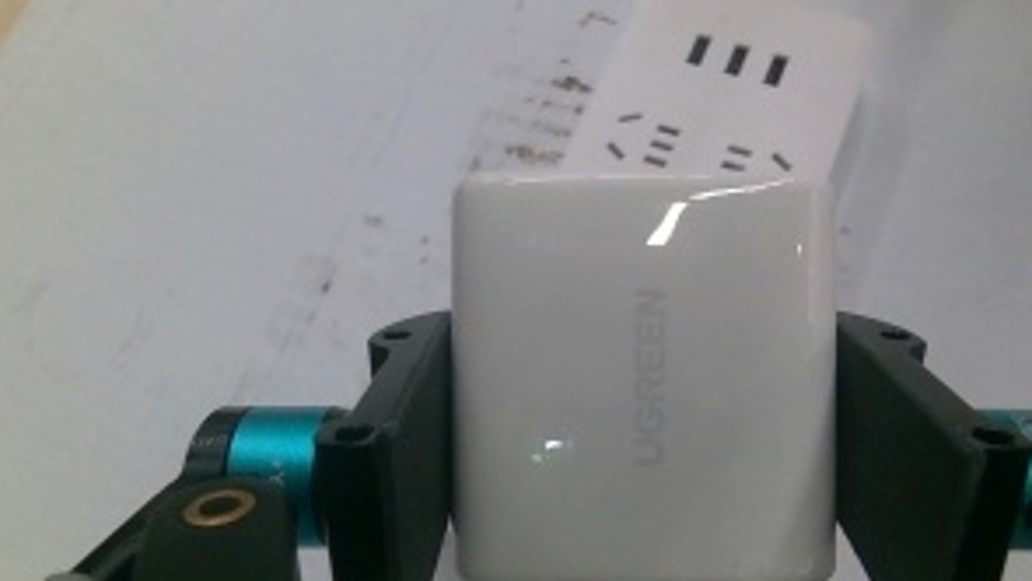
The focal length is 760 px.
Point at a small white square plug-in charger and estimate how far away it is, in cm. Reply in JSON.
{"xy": [645, 285], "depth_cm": 9.2}
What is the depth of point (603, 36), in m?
0.31
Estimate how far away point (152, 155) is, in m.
0.32
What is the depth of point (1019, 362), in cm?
25.0
